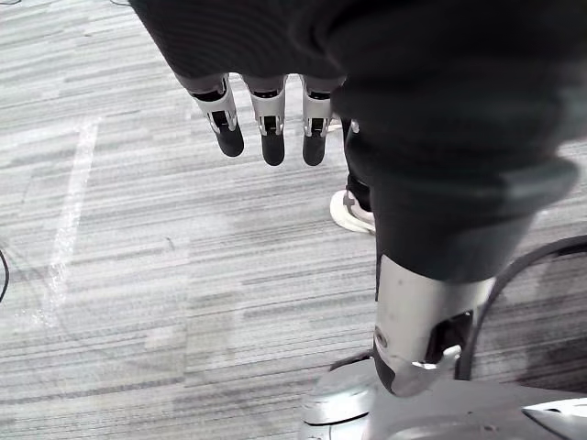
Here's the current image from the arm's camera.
<question>Find the distance between the spot at pixel (150, 124) and the camera. Answer in a sentence.</question>
<answer>The spot at pixel (150, 124) lies at roughly 76.7 cm from the camera.</answer>
<question>Can you measure the spot at pixel (150, 124) to the spot at pixel (475, 300)? Answer in a sentence.</question>
<answer>The spot at pixel (150, 124) and the spot at pixel (475, 300) are 88.7 cm apart.</answer>
<question>Nearer to camera: the spot at pixel (203, 142), or the spot at pixel (522, 315)? Answer in a sentence.</question>
<answer>Between the spot at pixel (522, 315) and the spot at pixel (203, 142), the nearer to the camera turns out to be the spot at pixel (522, 315).</answer>
<question>Which of these is closer to the viewer: the spot at pixel (436, 310) or the spot at pixel (149, 116)? Answer in a sentence.</question>
<answer>Comparing the spot at pixel (436, 310) and the spot at pixel (149, 116), the smaller distance from the camera belongs to the spot at pixel (436, 310).</answer>
<question>Quick one: depth of the spot at pixel (475, 300)? Answer in a sentence.</question>
<answer>The camera sees the spot at pixel (475, 300) at a depth of 7.7 cm.</answer>
<question>Report the depth value at the spot at pixel (273, 180). Answer in a sentence.</question>
<answer>Along the camera's viewing axis, the spot at pixel (273, 180) is 65.8 cm out.</answer>
<question>Can you estimate how far the spot at pixel (273, 180) is from the spot at pixel (522, 315)? Answer in a sentence.</question>
<answer>In the real scene, the spot at pixel (522, 315) and the spot at pixel (273, 180) are separated by 55.9 cm, point to point.</answer>
